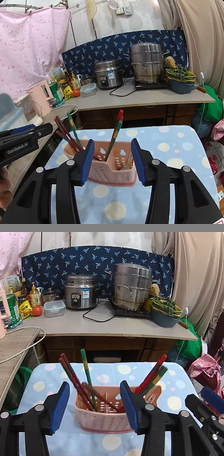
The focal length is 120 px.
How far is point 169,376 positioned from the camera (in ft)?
1.593

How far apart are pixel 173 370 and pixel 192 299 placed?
0.971 meters

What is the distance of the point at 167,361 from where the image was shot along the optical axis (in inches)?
44.65

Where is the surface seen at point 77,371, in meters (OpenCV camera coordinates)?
(-0.133, 0.107, 0.461)

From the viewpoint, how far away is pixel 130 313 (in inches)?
33.12

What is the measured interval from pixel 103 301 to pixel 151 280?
508 mm

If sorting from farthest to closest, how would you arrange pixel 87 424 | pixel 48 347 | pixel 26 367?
1. pixel 48 347
2. pixel 26 367
3. pixel 87 424

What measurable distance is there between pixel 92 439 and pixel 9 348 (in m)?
0.496

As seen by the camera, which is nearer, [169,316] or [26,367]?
[26,367]

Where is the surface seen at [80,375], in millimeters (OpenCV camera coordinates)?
(-116, 120, 447)

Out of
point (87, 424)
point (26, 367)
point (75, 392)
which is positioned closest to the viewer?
point (87, 424)

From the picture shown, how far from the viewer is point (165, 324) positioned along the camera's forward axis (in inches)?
31.94

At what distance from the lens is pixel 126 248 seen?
863 millimetres

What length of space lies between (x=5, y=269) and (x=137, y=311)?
1104 millimetres

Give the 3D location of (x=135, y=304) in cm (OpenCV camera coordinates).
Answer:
(16.6, -26.8, 82.5)

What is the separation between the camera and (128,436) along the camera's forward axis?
277mm

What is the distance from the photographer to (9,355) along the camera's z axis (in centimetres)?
38.3

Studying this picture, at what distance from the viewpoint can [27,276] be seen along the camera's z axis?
847 mm

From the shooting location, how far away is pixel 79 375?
1.469ft

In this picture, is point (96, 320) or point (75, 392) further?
point (96, 320)

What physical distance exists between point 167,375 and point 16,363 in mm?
607

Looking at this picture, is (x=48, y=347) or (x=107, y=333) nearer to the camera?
(x=107, y=333)

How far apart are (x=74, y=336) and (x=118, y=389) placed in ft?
1.924
